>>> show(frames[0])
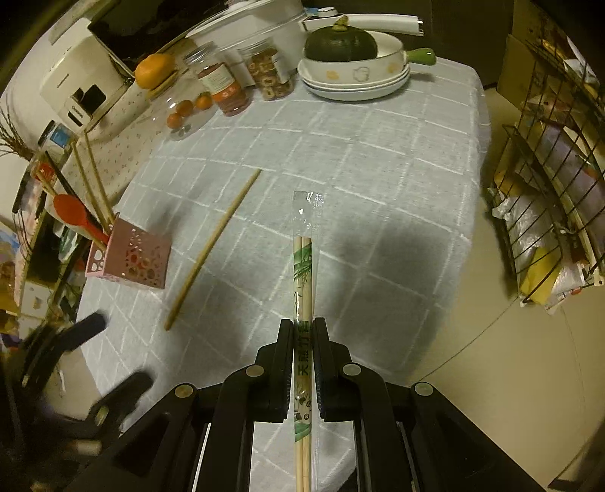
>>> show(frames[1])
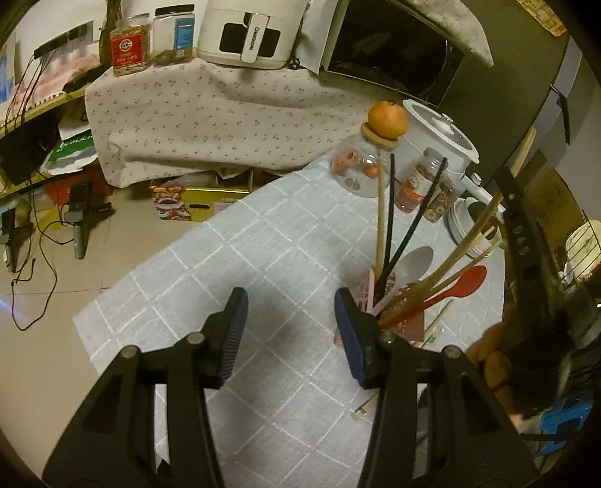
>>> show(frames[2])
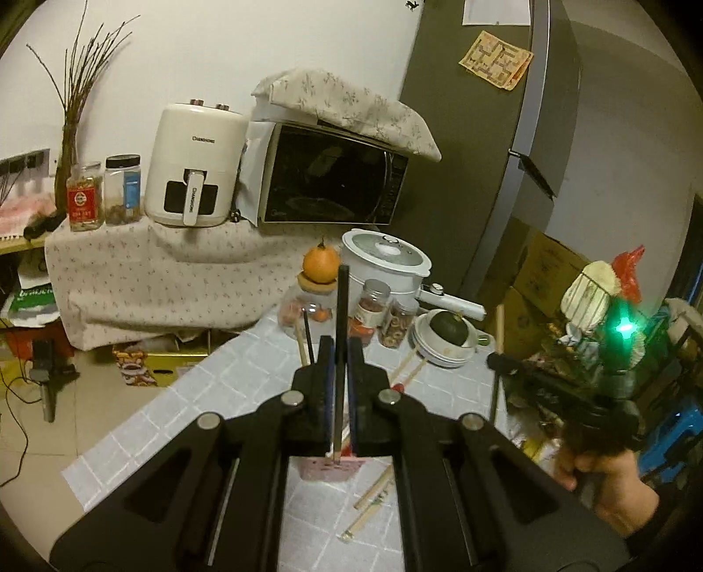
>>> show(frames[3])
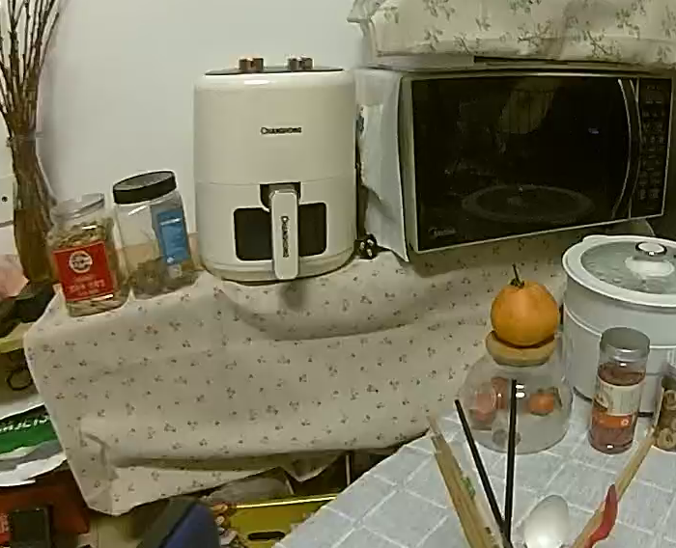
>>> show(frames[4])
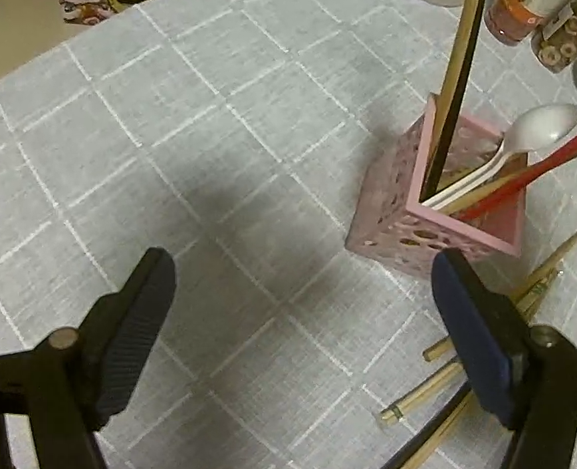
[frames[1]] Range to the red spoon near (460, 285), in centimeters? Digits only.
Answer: 18.1
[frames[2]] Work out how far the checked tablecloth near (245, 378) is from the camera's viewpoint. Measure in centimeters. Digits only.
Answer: 43.1
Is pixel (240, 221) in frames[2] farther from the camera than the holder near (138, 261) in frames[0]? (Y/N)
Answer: Y.
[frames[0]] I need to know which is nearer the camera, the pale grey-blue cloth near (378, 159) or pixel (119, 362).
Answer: pale grey-blue cloth near (378, 159)
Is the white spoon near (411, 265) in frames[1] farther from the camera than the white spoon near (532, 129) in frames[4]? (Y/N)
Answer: Y.
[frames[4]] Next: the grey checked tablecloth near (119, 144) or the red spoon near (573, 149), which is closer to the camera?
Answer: red spoon
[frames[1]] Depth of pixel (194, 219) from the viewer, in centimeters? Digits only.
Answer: 62.2
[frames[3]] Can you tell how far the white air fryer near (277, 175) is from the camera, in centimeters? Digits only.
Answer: 77.7
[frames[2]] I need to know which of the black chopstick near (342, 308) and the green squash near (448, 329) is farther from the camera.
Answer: green squash
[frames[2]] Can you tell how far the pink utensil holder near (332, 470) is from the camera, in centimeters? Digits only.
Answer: 27.7
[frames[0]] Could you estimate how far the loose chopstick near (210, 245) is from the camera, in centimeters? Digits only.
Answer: 26.8
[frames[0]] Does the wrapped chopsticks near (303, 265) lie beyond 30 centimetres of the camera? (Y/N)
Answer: N.
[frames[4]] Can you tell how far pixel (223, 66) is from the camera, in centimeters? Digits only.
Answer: 29.3
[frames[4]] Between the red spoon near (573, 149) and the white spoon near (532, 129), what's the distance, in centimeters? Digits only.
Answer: 2.8
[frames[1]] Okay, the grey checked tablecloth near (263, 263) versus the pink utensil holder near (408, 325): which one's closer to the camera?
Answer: pink utensil holder
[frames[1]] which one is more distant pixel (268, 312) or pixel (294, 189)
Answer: pixel (294, 189)
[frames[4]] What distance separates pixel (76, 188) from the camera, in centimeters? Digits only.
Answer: 24.4
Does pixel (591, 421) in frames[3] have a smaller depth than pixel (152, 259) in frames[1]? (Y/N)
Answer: N.
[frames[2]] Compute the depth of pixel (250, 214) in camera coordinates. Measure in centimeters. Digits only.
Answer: 64.9
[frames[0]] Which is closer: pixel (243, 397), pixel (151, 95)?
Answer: pixel (243, 397)
